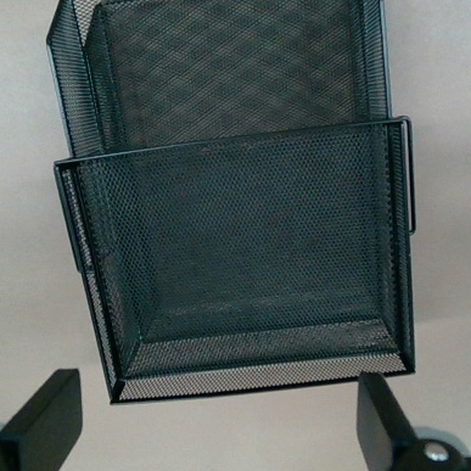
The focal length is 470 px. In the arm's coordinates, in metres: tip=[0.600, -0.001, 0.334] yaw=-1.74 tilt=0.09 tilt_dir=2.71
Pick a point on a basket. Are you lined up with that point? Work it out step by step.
Basket: at (236, 179)
Spot straight below the gripper: (248, 205)
Error right in the picture ≈ -0.013 m
Error up in the picture ≈ 0.027 m
Picture right, in the arm's axes = (cos(yaw), sin(yaw)) = (cos(-1.74), sin(-1.74)) = (-0.168, -0.986)
Picture up, in the arm's axes = (-sin(yaw), cos(yaw)) = (0.986, -0.168)
Move = error right × picture right + error up × picture up = -0.013 × (-0.168, -0.986) + 0.027 × (0.986, -0.168) = (0.029, 0.008) m
New position = tip + move = (0.600, -0.001) + (0.029, 0.008) = (0.629, 0.007) m
Distance to move = √(0.029² + 0.008²) = 0.030 m
Lined up (within 0.02 m)? 0.030 ≥ 0.02, so no
